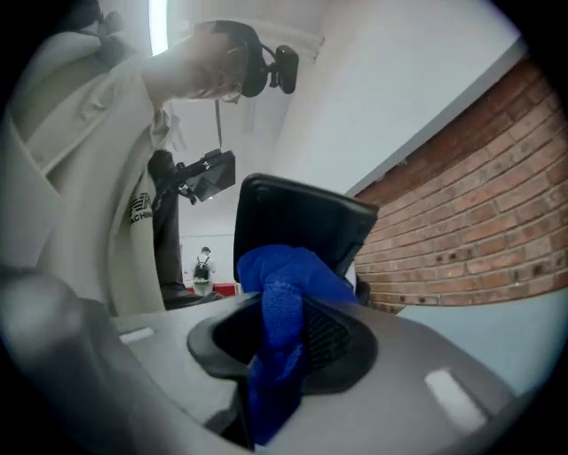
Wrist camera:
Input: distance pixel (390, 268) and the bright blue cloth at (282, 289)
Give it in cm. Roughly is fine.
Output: Looks like 78 centimeters.
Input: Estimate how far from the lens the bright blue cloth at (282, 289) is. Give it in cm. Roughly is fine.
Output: Estimated at 9 centimeters.
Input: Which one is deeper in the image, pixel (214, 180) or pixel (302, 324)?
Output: Pixel (214, 180) lies farther out.
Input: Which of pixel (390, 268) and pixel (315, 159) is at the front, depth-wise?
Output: Pixel (390, 268) is in front.
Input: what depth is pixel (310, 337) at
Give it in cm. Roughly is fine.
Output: Somewhere near 8 centimeters.
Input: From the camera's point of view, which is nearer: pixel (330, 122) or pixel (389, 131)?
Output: Pixel (389, 131), it seems.
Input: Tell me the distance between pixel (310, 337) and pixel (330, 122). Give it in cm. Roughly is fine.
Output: Around 100 centimeters.
